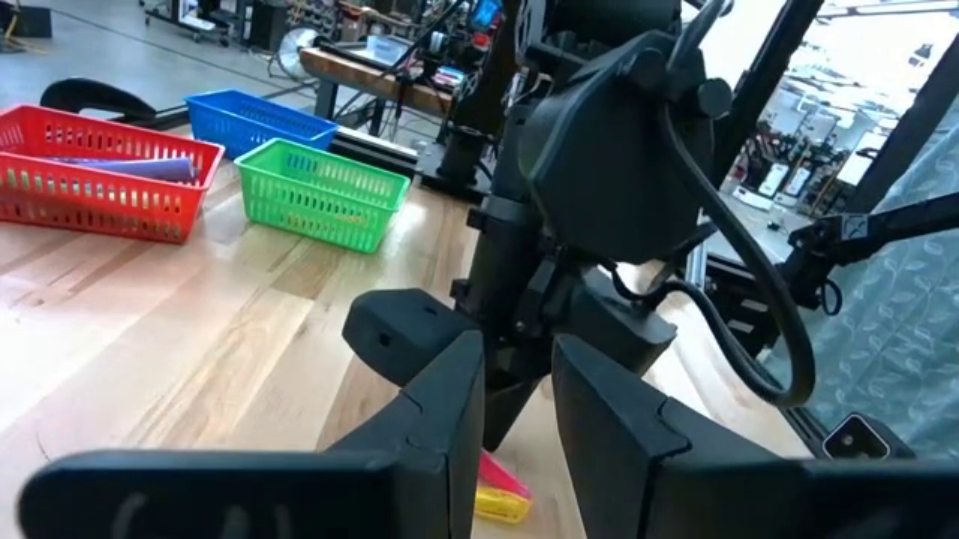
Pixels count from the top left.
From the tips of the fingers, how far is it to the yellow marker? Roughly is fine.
About 192 millimeters.
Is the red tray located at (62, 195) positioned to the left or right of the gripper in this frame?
Left.
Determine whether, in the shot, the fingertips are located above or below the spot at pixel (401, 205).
Below.
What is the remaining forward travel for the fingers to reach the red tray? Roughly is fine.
About 251 millimeters.
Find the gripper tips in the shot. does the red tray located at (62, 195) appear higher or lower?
Higher.
